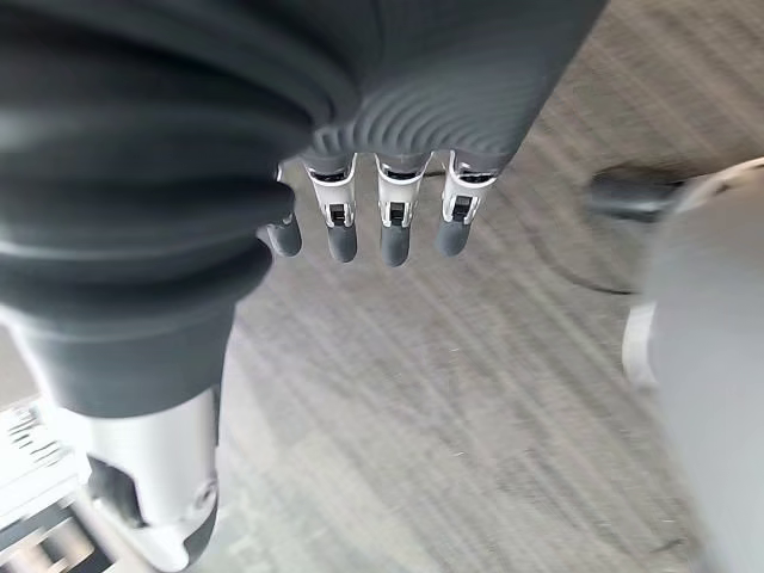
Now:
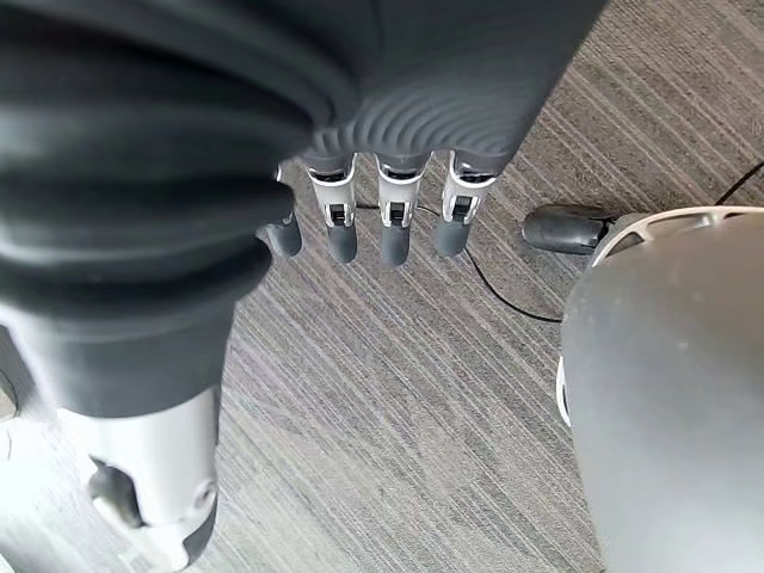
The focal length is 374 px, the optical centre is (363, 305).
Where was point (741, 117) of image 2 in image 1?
out of view
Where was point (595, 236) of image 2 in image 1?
[663, 202]
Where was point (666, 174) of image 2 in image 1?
[745, 133]
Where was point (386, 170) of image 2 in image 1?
on the gripper
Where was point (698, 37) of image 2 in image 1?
out of view
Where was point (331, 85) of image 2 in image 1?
on the gripper
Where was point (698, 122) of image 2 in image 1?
out of view
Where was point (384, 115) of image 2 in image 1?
on the gripper
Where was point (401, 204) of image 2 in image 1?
on the gripper
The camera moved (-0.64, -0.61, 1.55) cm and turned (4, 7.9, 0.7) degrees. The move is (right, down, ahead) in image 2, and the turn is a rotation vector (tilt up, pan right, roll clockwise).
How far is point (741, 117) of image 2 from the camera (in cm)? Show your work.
In image 1: out of view, so can't triangulate
Estimated depth ≈ 47.3 cm
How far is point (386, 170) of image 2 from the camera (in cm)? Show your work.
In image 1: it moves with the camera, so can't triangulate
Estimated depth ≈ 14.2 cm
